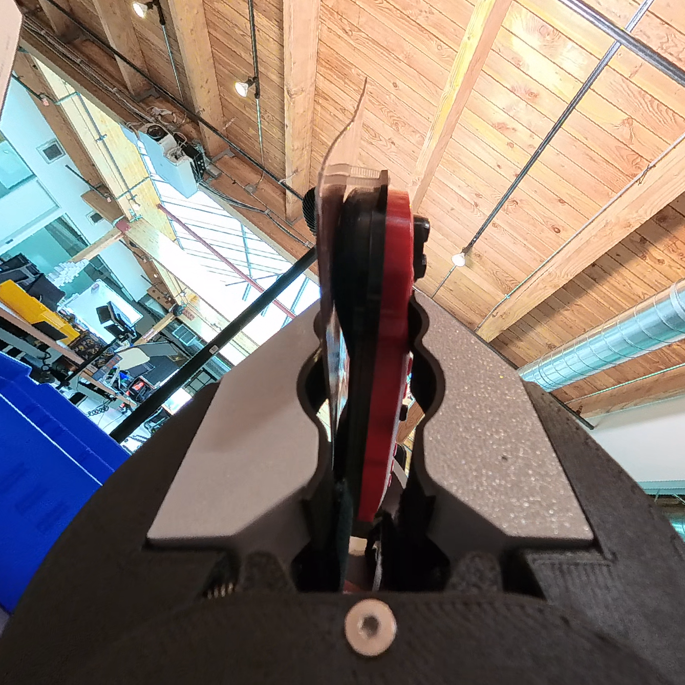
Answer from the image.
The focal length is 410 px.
Query: I want to know how far the toy at <384, 328> is from the ceiling beams at <483, 25>.
1) 8.93 m
2) 2.59 m
3) 4.81 m
Result: 2
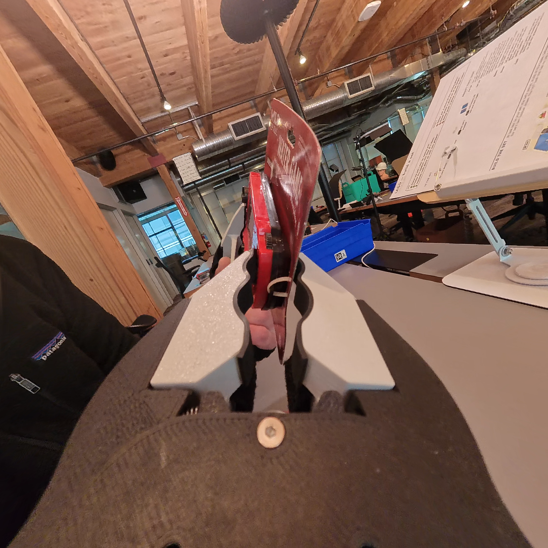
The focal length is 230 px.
Query: I want to know how far the grey table at <444, 341> is from point <181, 13>.
1) 2.75 m
2) 4.03 m
Result: 2
